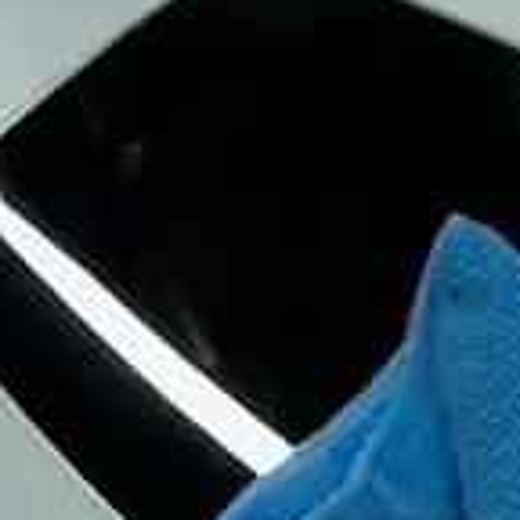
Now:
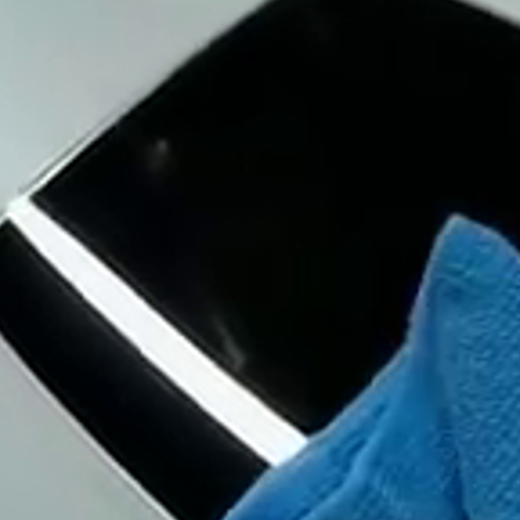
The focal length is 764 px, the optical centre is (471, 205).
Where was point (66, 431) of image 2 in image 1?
[19, 407]
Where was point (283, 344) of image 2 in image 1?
[222, 321]
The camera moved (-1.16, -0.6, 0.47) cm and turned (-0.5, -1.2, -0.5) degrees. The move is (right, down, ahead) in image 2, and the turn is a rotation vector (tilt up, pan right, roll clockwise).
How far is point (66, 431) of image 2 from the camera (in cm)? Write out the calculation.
Same point in image 1: (19, 407)
Lens distortion: too large to triangulate
Depth ≈ 15.0 cm
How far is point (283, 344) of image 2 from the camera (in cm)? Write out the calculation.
Same point in image 1: (222, 321)
Lens distortion: too large to triangulate
Depth ≈ 16.0 cm
